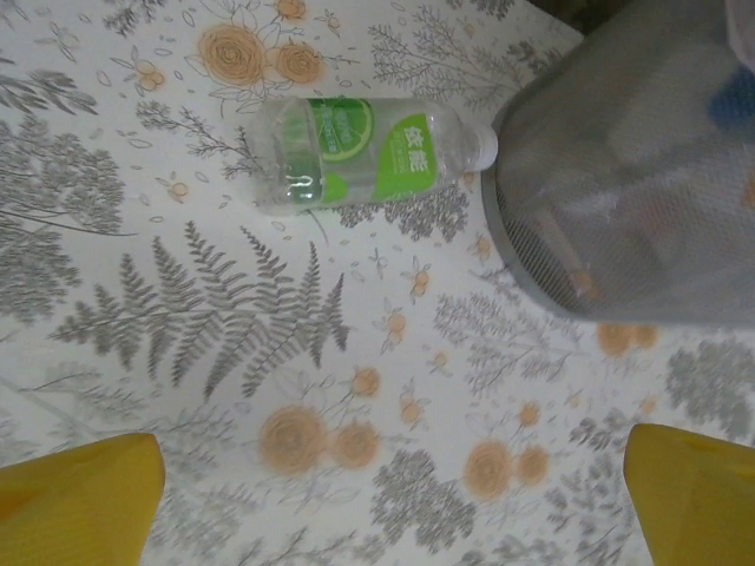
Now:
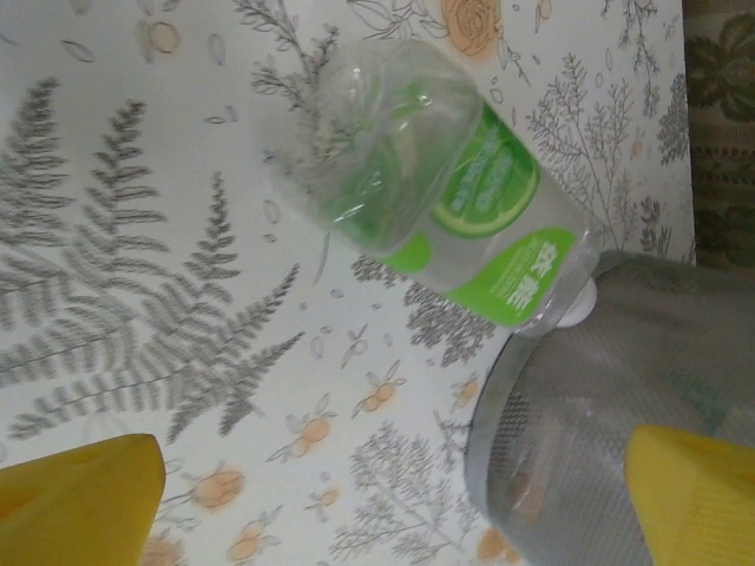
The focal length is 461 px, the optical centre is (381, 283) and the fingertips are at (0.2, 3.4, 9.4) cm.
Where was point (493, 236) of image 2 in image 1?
[368, 147]
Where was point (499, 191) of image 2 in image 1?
[350, 127]
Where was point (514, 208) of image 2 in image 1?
[367, 127]
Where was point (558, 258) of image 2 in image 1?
[423, 130]
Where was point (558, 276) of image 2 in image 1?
[434, 138]
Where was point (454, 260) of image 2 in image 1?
[358, 171]
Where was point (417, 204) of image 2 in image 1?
[315, 163]
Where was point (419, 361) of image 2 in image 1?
[429, 248]
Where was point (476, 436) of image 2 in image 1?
[517, 271]
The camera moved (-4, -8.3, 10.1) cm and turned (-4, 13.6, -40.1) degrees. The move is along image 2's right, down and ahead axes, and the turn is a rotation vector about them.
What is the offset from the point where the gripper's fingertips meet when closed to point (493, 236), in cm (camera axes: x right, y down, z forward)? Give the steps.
Same point in image 1: (368, 147)
Lens distortion: small
Without the rotation = (368, 147) rotated by (4, -13.6, 40.1) degrees = (370, 99)
Disparity in y = 99 - 236 = -137 px
Pixels from centre = 99 - 283 = -184 px
Depth = (focal length * move down - pixels from centre * move ahead) / disparity = (461 * (-8.3) - (-184) * 10.1) / (-137) = (-3826.3 - (-1858.4)) / (-137) = -1967.9 / (-137) = 14.4 cm
Right of the camera = (x - centre x) * depth / focal length = (493 - 381) * 14.4 / 461 = 3.5 cm
Down from the camera = (y - centre y) * depth / focal length = (236 - 283) * 14.4 / 461 = -1.5 cm
Offset = (right, down, depth) - fingertips = (3.5, -1.5, 14.4) - (0.2, 3.4, 9.4) = (3.3, -4.9, 5.0) cm
Between the fingers? no
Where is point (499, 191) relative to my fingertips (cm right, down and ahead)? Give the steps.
Same point in image 1: (350, 127)
Lens distortion: small
Without the rotation = (350, 127) rotated by (4, -13.6, 40.1) degrees = (369, 70)
Disparity in x = 369 - 499 = -130 px
Pixels from centre = 369 - 381 = -12 px
Depth = (focal length * move right - pixels from centre * move ahead) / disparity = (461 * (-4) - (-12) * 10.1) / (-130) = (-1844 - (-121.2)) / (-130) = -1722.8 / (-130) = 13.3 cm
Right of the camera = (x - centre x) * depth / focal length = (499 - 381) * 13.3 / 461 = 3.4 cm
Down from the camera = (y - centre y) * depth / focal length = (191 - 283) * 13.3 / 461 = -2.7 cm
Offset = (right, down, depth) - fingertips = (3.4, -2.7, 13.3) - (0.2, 3.4, 9.4) = (3.2, -6.1, 3.9) cm
Between the fingers? no
